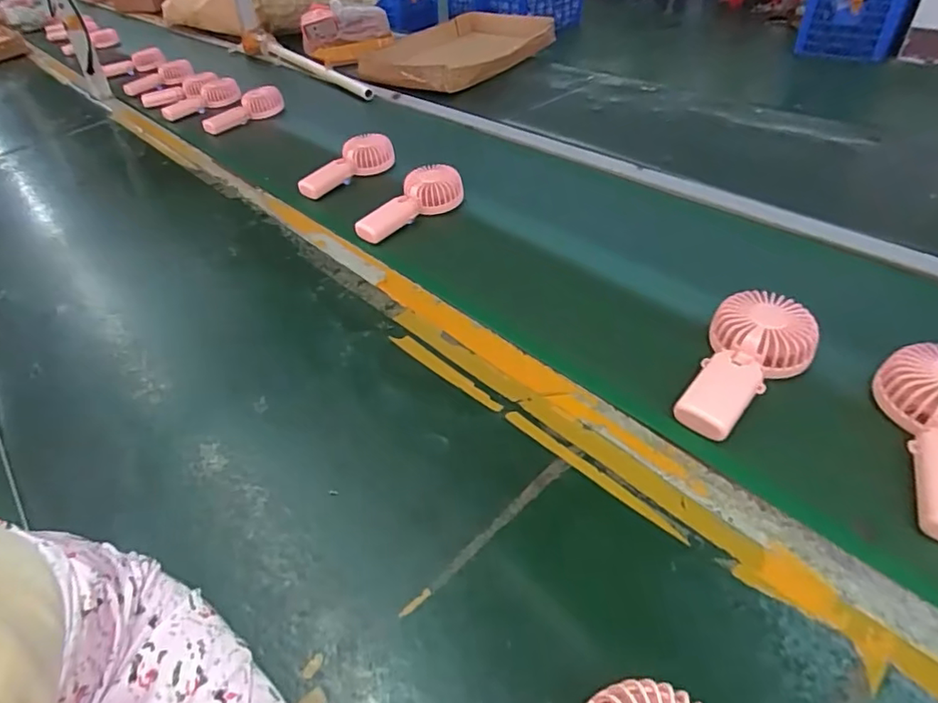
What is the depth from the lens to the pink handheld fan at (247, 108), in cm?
122.0
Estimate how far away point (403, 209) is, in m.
0.800
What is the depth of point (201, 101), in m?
1.259
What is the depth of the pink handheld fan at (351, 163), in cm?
94.5
